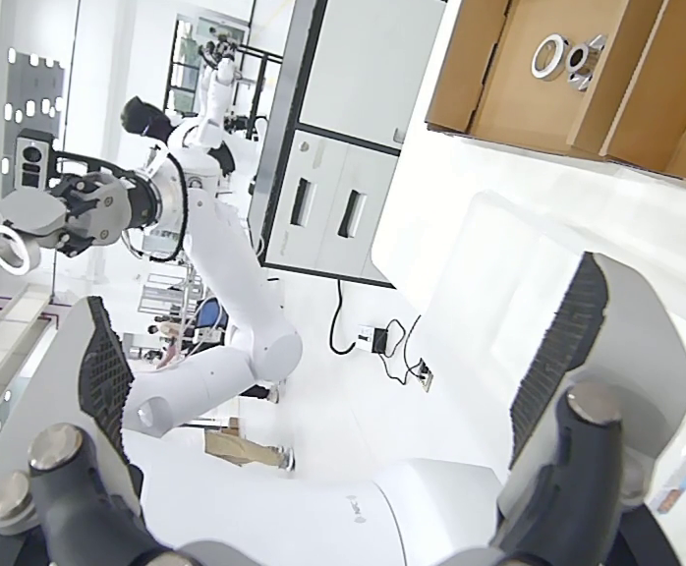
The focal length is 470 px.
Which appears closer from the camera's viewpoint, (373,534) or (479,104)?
(373,534)

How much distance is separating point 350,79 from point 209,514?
922mm

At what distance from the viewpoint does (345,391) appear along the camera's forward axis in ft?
10.029

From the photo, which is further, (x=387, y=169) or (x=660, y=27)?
(x=387, y=169)

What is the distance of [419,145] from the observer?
2.716 feet

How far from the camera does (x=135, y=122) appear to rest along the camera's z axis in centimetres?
214.6

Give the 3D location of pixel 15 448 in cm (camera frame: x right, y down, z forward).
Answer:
(-5.6, 2.8, 7.8)

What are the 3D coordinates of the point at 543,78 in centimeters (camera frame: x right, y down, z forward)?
(23.1, -24.1, 54.1)

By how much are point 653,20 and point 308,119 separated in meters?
0.776

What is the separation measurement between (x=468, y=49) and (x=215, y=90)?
5.083 ft

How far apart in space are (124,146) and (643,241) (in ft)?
20.840

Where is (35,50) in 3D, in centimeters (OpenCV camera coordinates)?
(-370.2, -275.4, 545.8)

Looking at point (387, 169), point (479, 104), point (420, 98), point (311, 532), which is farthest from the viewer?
point (387, 169)

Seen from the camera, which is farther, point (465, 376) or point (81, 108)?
point (81, 108)

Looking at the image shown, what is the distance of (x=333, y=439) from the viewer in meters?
3.119

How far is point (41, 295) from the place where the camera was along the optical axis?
6.058 m

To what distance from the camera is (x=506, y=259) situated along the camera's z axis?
0.568 metres

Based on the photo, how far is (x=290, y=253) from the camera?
3.864 ft

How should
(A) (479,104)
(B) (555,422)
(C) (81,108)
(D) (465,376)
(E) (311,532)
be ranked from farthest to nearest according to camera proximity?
1. (C) (81,108)
2. (A) (479,104)
3. (D) (465,376)
4. (E) (311,532)
5. (B) (555,422)

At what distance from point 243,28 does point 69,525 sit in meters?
6.477

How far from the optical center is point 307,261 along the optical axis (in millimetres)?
1205

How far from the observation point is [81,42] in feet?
17.983

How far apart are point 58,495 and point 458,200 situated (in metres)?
0.673
